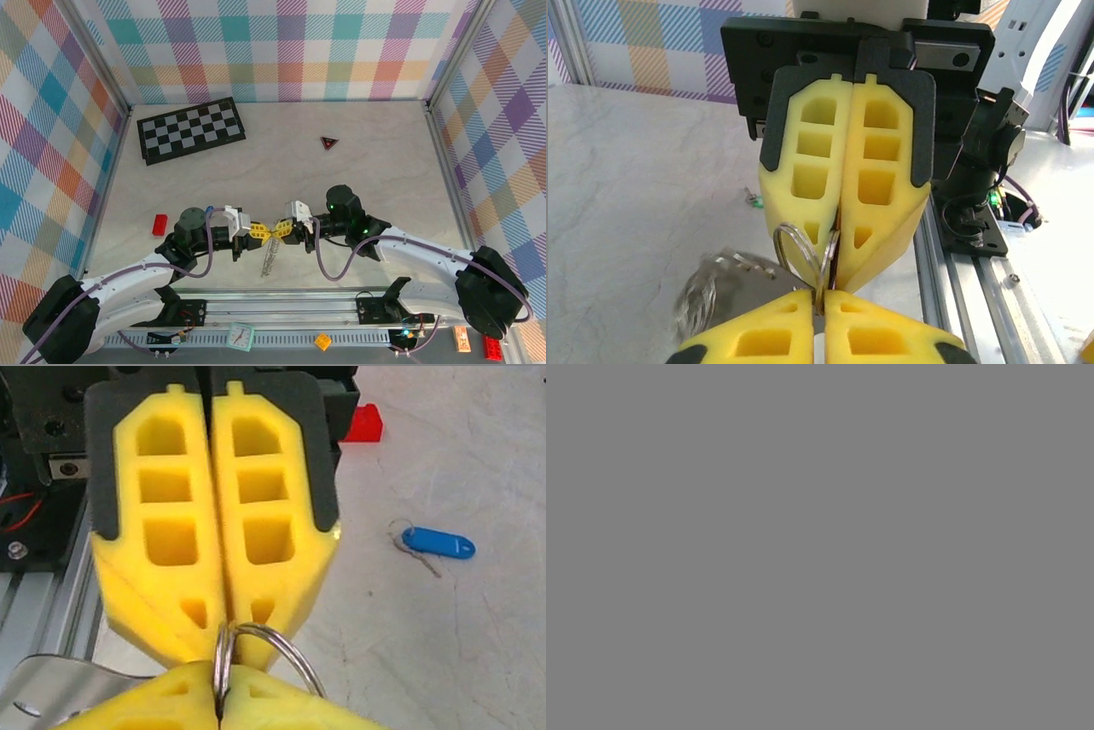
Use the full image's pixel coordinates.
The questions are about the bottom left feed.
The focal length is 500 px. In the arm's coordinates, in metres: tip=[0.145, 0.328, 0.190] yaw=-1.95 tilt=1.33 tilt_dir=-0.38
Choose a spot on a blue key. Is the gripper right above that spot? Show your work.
Blue key: pixel (437, 542)
Going straight down, the gripper lands at: (219, 692)
Error right in the picture ≈ 0.153 m
Error up in the picture ≈ 0.202 m
Picture right, in the arm's axes = (cos(yaw), sin(yaw)) = (cos(-1.95), sin(-1.95)) = (-0.370, -0.929)
Picture up, in the arm's axes = (-sin(yaw), cos(yaw)) = (0.929, -0.370)
Move = error right · picture right + error up · picture up = 0.153 · (-0.370, -0.929) + 0.202 · (0.929, -0.370) = (0.131, -0.217) m
Target = tip + move = (0.145, 0.328) + (0.131, -0.217) = (0.276, 0.111) m
Distance to move = √(0.131² + (-0.217)²) = 0.253 m
Lined up (within 0.02 m)? 0.253 ≥ 0.02, so no
